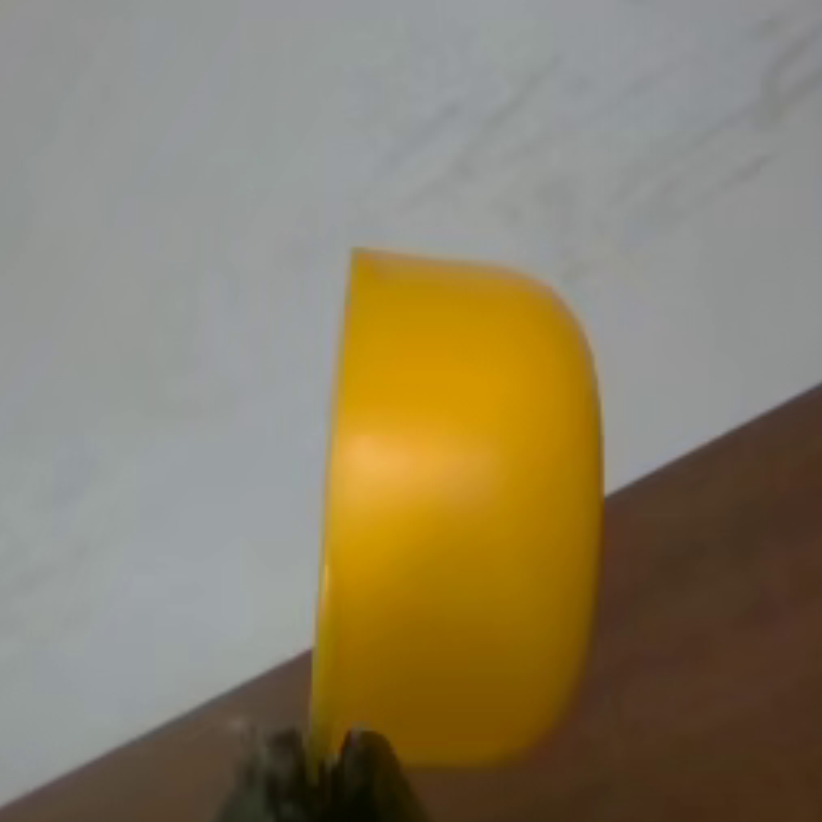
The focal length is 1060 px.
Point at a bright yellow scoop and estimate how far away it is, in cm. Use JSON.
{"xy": [462, 511], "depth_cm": 10.6}
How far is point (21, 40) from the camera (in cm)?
41.7
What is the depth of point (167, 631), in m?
0.587
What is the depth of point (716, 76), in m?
0.415
